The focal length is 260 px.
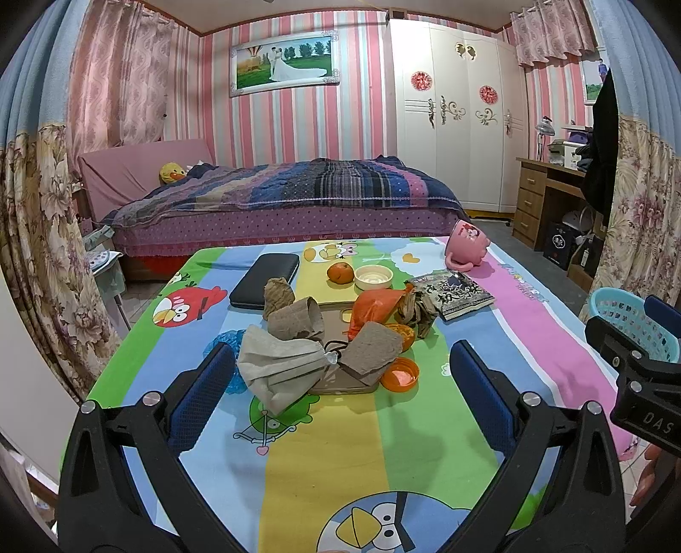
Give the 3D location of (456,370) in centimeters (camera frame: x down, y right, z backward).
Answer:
(4.4, 5.0, -10.1)

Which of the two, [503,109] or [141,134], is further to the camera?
[503,109]

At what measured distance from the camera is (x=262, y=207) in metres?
1.176

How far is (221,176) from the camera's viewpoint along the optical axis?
7.447 ft

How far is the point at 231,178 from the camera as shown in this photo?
1882mm

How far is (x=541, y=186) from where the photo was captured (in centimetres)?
156.6

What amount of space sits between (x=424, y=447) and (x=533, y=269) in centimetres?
183.2

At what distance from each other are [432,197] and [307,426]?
3.749 feet

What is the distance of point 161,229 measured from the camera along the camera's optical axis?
1.210 metres

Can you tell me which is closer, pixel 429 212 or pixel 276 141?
pixel 429 212

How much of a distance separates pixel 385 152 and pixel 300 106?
1.149 meters

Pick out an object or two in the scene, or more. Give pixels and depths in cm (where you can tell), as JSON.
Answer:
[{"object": "twisted brown wrapper", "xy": [417, 311], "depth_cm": 30.4}, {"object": "black case", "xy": [264, 276]}, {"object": "white lid", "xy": [373, 277], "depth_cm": 42.6}, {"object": "orange plastic bag", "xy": [375, 309], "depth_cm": 29.5}, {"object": "light-blue basket", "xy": [634, 323]}]

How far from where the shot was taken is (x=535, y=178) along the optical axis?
162.7 centimetres

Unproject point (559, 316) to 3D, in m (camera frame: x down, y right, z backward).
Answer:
(0.071, 0.343, -0.302)

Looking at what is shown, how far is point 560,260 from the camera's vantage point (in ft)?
4.834

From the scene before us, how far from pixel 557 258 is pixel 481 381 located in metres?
2.161

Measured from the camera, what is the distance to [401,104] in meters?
2.092

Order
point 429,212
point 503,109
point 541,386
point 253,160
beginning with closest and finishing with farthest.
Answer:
point 541,386 → point 429,212 → point 503,109 → point 253,160
